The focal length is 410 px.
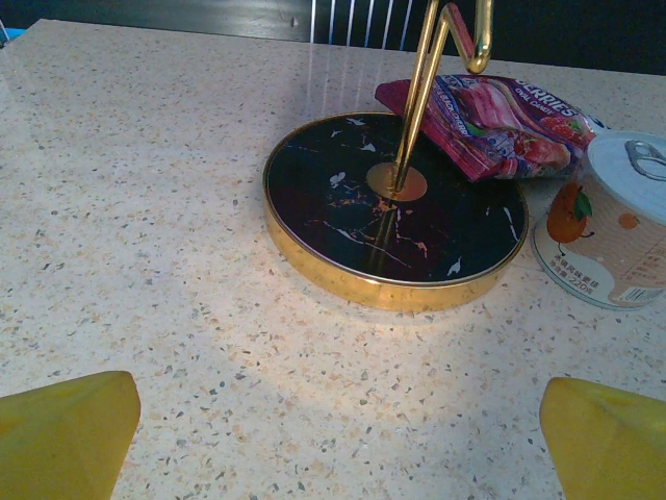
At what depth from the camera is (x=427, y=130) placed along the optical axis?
0.262m

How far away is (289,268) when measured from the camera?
0.703 ft

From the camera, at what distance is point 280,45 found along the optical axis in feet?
1.324

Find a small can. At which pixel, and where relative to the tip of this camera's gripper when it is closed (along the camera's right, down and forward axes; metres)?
(606, 234), offset (0.130, -0.041, 0.099)

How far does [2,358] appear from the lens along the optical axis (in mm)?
168

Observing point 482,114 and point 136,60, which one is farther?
point 136,60

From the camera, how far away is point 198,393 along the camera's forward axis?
166mm

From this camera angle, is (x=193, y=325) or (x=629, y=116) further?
(x=629, y=116)

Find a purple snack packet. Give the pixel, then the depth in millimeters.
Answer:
[489,124], 265 millimeters

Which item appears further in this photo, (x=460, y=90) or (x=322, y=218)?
(x=460, y=90)

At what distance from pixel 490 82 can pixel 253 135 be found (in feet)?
0.582

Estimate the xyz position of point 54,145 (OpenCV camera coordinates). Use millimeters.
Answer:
(-184, -69, 265)

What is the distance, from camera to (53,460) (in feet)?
0.224

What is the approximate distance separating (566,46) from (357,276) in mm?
405

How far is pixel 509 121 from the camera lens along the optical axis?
27.0 cm

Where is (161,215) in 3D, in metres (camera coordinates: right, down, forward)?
(-0.098, -0.020, 0.232)

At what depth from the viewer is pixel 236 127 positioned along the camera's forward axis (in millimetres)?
298

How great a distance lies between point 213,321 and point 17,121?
224mm

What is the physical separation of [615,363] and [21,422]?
0.229 meters
